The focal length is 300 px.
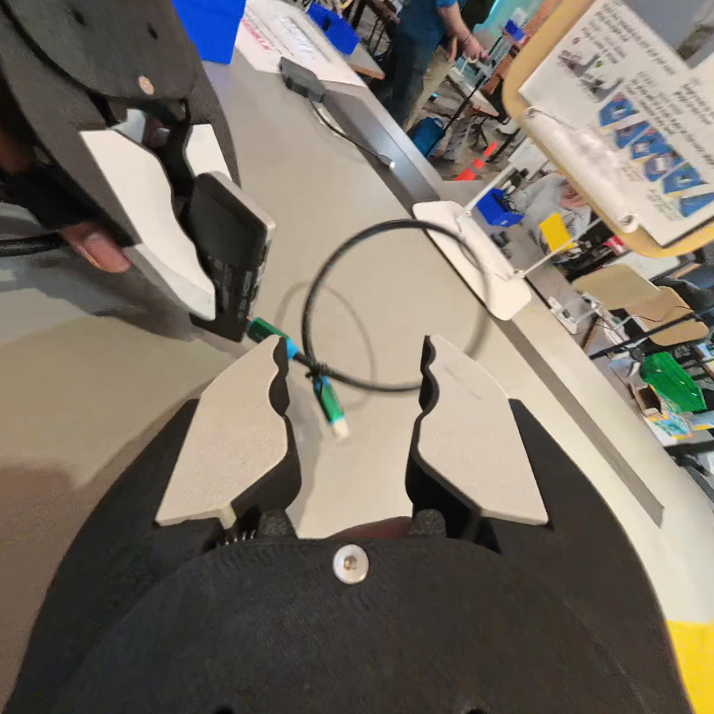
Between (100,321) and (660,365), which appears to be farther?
(660,365)

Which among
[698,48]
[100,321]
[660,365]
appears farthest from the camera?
[660,365]

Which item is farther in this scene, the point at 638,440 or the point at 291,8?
the point at 291,8

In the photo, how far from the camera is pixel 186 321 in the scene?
0.700 feet

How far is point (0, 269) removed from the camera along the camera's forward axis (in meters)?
0.174

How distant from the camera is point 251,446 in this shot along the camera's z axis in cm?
7.6

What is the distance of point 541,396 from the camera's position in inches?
15.63

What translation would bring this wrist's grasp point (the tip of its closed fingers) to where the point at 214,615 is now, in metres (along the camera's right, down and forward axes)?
(-0.020, 0.046, -0.100)

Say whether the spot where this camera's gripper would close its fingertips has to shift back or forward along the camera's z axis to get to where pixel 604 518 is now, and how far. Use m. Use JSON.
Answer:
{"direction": "back", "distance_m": 0.085}

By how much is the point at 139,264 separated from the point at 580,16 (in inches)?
22.28

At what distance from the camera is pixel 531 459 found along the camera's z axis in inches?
2.83

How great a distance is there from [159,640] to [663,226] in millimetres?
564

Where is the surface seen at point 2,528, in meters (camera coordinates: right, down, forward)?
(-0.156, 0.076, 0.132)

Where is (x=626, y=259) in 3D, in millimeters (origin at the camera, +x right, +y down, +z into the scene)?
(1885, -684, 2092)

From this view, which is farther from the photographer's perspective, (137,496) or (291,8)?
(291,8)

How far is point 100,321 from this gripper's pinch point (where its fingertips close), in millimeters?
165

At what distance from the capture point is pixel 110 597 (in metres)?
0.049

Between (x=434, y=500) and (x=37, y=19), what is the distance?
18.6 centimetres

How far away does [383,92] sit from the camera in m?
2.661

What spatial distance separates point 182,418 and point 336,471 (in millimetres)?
152

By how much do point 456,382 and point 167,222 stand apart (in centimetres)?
14.8

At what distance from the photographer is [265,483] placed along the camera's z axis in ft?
0.221

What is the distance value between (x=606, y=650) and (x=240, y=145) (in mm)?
430

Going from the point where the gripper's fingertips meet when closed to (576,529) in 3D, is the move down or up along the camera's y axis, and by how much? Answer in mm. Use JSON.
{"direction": "down", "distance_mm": 42}

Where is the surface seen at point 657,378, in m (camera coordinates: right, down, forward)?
(1.656, 0.118, 1.651)

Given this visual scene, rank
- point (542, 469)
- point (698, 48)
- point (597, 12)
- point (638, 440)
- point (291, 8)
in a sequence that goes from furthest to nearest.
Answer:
point (291, 8) → point (638, 440) → point (597, 12) → point (698, 48) → point (542, 469)

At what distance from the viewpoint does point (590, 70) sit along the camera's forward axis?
1.208ft
